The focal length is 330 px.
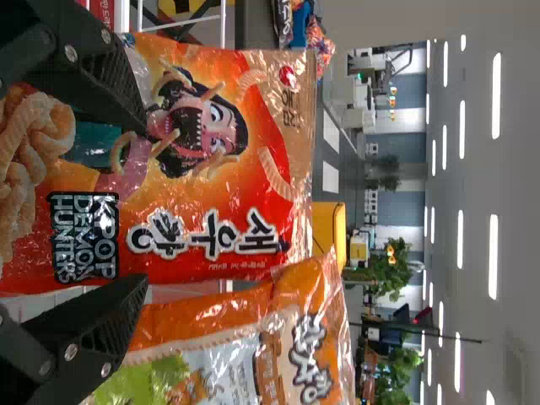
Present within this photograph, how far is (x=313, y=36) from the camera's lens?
1356mm

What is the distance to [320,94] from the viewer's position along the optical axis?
577.6 centimetres

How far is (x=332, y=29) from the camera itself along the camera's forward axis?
1862 millimetres

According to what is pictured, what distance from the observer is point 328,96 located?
594.8 cm

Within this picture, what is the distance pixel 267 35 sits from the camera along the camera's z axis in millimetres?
1126
